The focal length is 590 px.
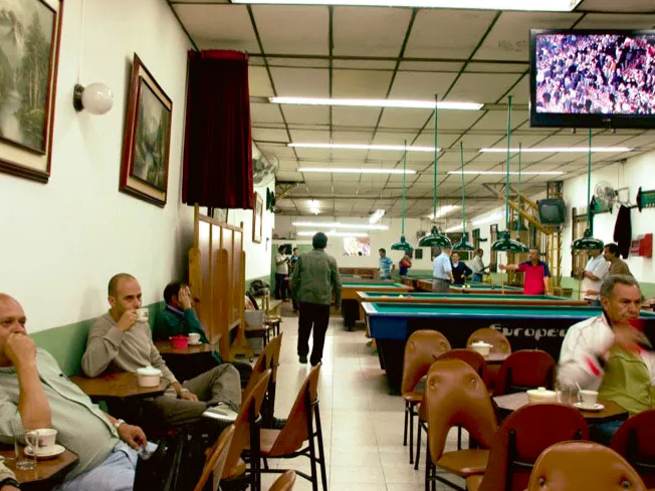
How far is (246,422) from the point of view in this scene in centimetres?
279

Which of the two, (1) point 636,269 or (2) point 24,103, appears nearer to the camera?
(2) point 24,103

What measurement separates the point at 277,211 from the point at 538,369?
20.6 meters

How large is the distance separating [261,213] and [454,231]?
17.1 m

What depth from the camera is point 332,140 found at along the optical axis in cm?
1014

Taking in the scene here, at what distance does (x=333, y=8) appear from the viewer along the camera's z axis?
507 cm

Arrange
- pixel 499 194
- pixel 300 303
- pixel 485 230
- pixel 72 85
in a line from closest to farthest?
pixel 72 85 < pixel 300 303 < pixel 499 194 < pixel 485 230

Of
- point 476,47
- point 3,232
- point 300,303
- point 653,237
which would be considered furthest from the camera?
point 653,237

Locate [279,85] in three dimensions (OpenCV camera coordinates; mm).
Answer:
(-581, -1937, 7192)

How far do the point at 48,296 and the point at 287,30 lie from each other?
3592 mm

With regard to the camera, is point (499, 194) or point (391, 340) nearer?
point (391, 340)

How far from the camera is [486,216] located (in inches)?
827

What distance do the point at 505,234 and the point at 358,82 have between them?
3.09 meters

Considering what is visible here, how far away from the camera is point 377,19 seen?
528 cm

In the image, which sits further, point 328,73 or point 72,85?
point 328,73

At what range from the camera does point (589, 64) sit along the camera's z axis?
16.0 feet

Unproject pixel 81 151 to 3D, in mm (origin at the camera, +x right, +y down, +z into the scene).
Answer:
(-1418, -545, 3365)

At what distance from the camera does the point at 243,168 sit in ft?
18.9

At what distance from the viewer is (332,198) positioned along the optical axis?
19044 millimetres

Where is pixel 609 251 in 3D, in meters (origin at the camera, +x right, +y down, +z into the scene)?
(4.31, 0.09, 9.31)

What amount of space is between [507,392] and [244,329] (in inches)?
177

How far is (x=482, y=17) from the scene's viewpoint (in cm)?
521

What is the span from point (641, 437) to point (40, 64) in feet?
10.2
